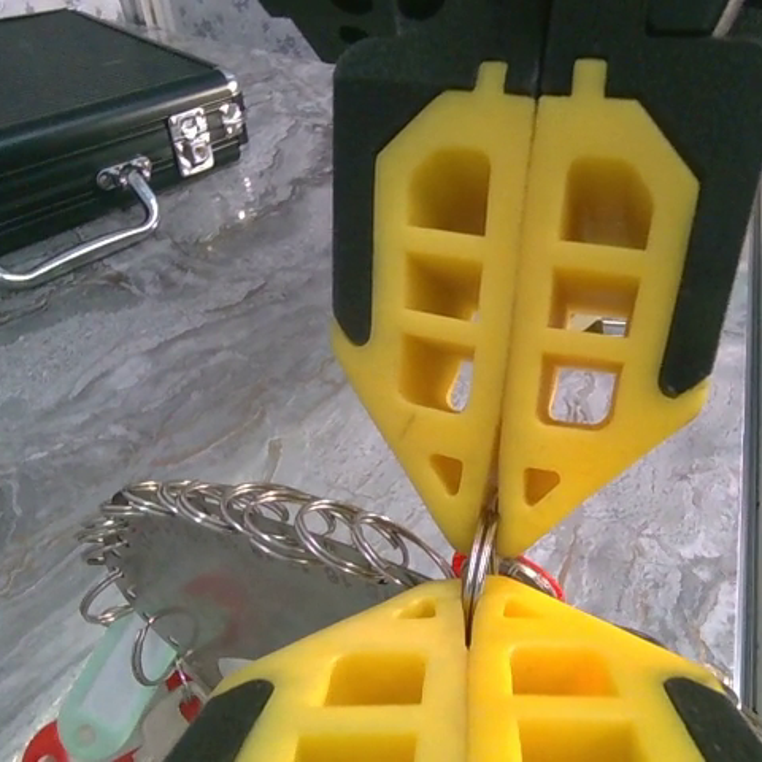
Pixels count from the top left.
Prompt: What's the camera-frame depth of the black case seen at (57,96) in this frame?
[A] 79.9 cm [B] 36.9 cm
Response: B

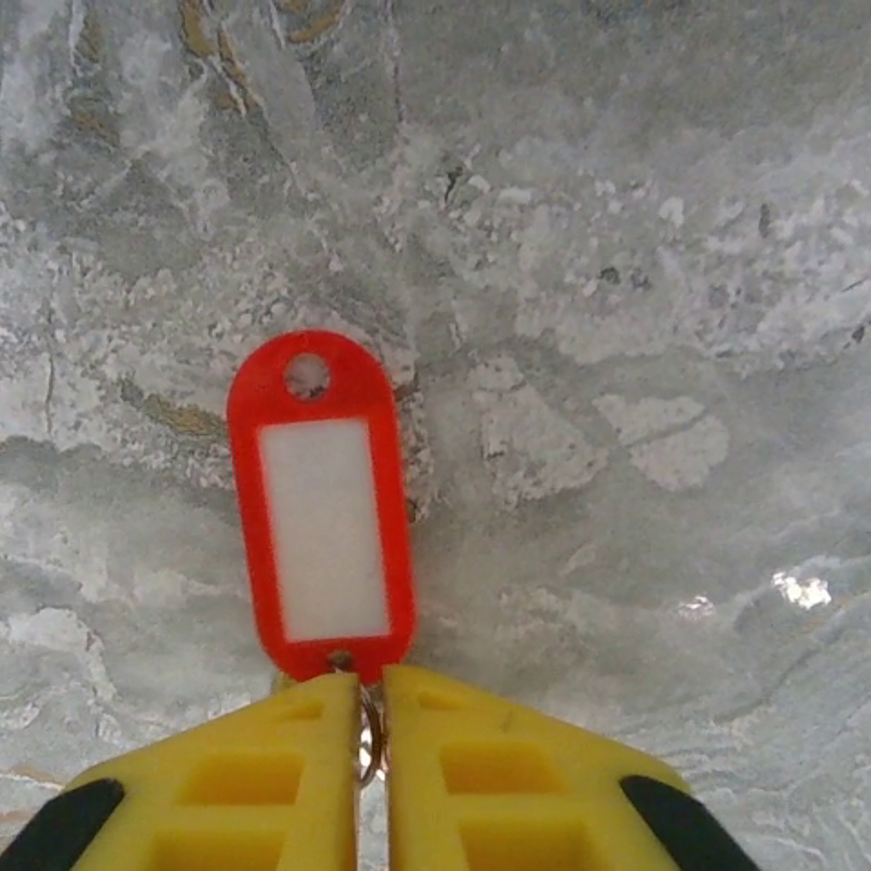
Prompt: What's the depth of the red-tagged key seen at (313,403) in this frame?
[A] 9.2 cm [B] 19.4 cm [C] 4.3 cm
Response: A

